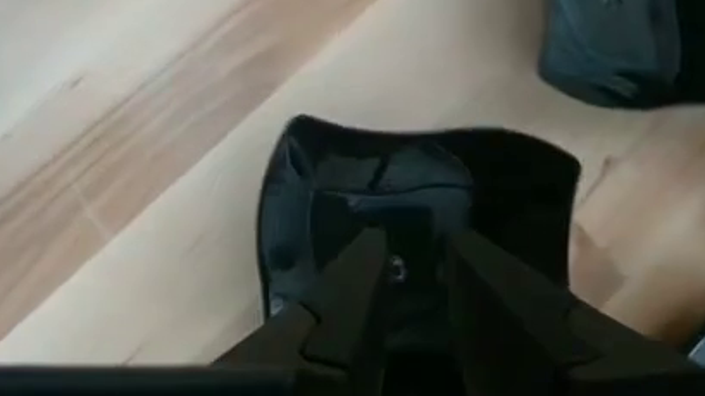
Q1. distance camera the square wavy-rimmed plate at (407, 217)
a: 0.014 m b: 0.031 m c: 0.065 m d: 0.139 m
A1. d

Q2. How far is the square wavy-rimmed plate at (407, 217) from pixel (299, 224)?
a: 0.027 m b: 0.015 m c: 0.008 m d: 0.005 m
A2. a

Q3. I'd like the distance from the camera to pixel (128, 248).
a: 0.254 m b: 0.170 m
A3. b

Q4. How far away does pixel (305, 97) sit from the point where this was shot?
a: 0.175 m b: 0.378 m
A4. a

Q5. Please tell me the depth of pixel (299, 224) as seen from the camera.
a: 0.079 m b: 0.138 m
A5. b

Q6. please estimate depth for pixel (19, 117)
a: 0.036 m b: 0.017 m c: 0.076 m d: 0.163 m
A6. d

